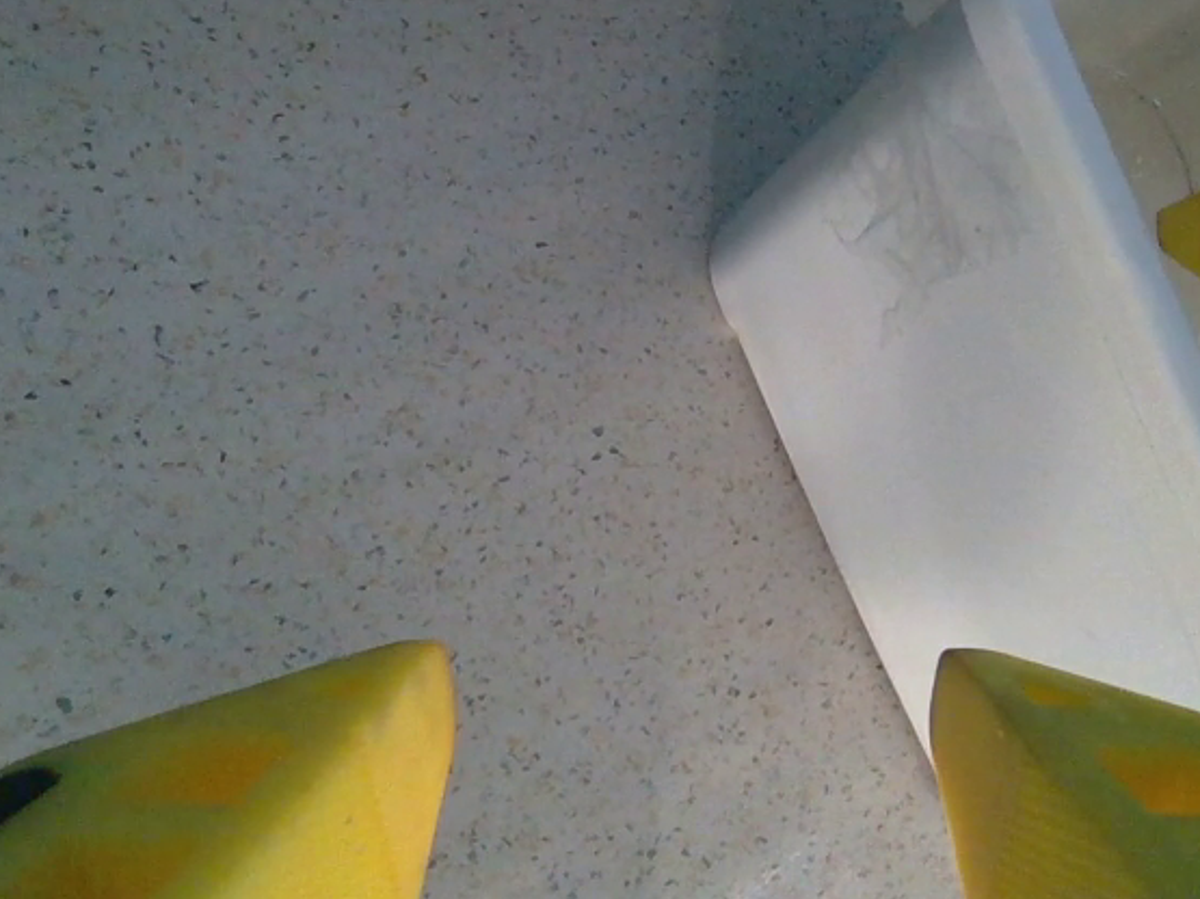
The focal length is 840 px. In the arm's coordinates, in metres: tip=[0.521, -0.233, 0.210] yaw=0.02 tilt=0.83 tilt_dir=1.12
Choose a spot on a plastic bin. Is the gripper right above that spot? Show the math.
Plastic bin: at (1006, 426)
Going straight down, the gripper lands at: (421, 627)
Gap right in the picture ≈ 0.118 m
Gap up in the picture ≈ 0.051 m
Picture right, in the arm's axes = (cos(yaw), sin(yaw)) = (cos(0.02), sin(0.02)) = (1.000, 0.020)
Picture up, in the arm's axes = (-sin(yaw), cos(yaw)) = (-0.020, 1.000)
Move = gap right * picture right + gap up * picture up = 0.118 * (1.000, 0.020) + 0.051 * (-0.020, 1.000) = (0.117, 0.053) m
New position = tip + move = (0.521, -0.233) + (0.117, 0.053) = (0.638, -0.180) m
Distance to move = sqrt(0.117^2 + 0.053^2) = 0.128 m
Lined up (within 0.02 m)? 0.128 >= 0.02, so no
